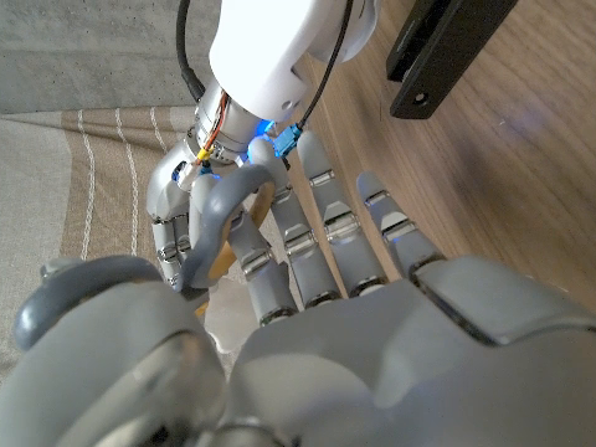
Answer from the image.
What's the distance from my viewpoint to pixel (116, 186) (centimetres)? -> Roughly 73.5 centimetres.
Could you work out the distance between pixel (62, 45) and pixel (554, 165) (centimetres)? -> Roughly 102.0 centimetres.
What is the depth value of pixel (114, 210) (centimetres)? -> Roughly 70.0 centimetres.
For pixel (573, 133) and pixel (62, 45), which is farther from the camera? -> Pixel (62, 45).
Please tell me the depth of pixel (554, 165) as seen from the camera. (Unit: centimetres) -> Roughly 16.0 centimetres.
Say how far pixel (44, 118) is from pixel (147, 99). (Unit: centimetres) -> Roughly 30.0 centimetres.
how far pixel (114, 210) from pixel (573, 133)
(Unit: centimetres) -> Roughly 82.7 centimetres.
